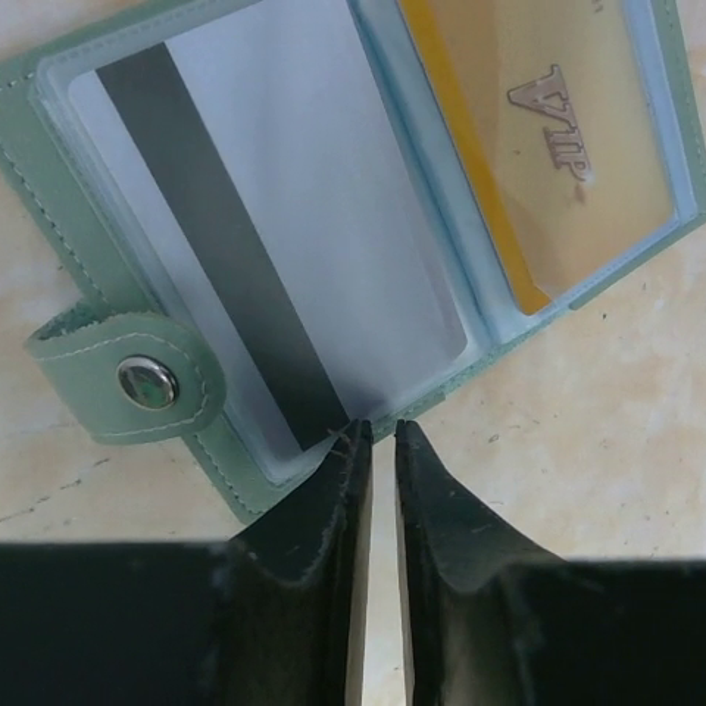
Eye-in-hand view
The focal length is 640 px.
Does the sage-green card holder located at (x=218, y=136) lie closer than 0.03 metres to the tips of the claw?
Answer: No.
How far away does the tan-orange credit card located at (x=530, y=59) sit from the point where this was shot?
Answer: 0.142 metres.
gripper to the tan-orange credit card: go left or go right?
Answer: Right.
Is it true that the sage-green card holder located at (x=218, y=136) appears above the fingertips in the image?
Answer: Yes.
